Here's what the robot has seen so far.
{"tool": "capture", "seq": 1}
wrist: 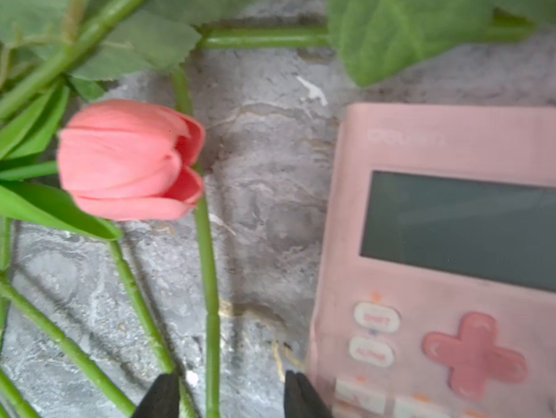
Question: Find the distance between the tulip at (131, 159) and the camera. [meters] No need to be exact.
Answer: 0.09 metres

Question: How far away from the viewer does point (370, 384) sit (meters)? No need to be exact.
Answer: 0.10 metres

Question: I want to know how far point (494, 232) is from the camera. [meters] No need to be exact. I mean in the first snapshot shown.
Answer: 0.09 metres

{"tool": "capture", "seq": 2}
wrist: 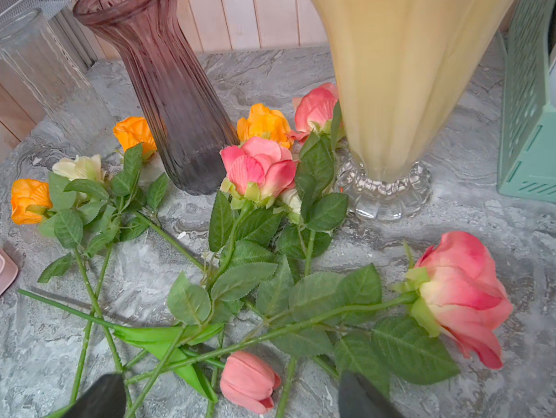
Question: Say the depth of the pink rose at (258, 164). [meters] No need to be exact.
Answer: 0.29 metres

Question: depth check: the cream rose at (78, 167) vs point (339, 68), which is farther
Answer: The cream rose at (78, 167)

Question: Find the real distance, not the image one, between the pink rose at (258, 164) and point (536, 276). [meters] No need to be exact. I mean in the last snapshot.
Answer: 0.24 metres

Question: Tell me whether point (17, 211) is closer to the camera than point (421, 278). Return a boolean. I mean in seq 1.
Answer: False

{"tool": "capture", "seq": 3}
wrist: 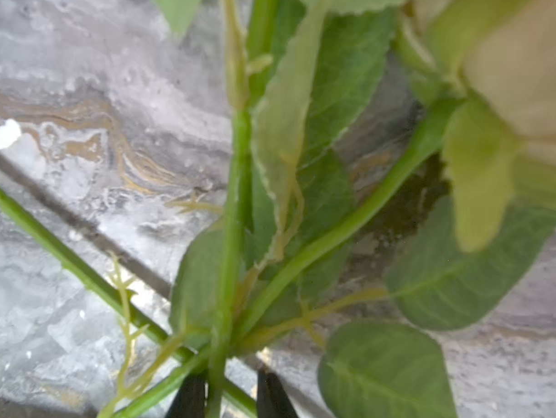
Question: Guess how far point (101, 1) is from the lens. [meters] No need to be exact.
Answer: 0.09 metres

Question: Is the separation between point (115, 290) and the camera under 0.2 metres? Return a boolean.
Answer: True

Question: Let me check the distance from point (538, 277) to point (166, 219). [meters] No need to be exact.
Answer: 0.12 metres

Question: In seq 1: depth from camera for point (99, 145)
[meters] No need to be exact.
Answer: 0.09 metres

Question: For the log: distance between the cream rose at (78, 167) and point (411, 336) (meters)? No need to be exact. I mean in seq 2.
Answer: 0.45 metres

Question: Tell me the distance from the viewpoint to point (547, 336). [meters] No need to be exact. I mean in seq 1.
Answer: 0.08 metres

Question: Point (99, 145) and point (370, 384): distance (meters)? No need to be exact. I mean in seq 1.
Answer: 0.11 metres

